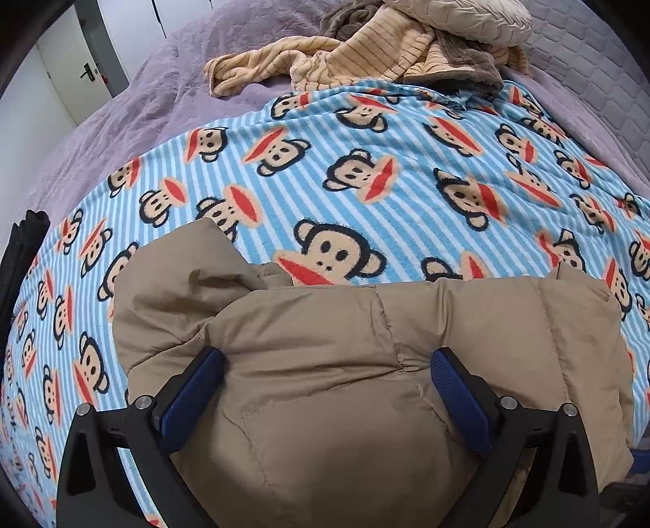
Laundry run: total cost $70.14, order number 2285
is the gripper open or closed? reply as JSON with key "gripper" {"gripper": "open"}
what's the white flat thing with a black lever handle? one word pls Door
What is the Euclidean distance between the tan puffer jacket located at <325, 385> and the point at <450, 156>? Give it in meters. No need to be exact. 0.25m.
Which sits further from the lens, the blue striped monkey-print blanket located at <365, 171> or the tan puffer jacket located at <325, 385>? The blue striped monkey-print blanket.
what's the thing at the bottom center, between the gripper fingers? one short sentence It's a tan, puffy padded garment.
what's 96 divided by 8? It's 12
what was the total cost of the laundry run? $70.14
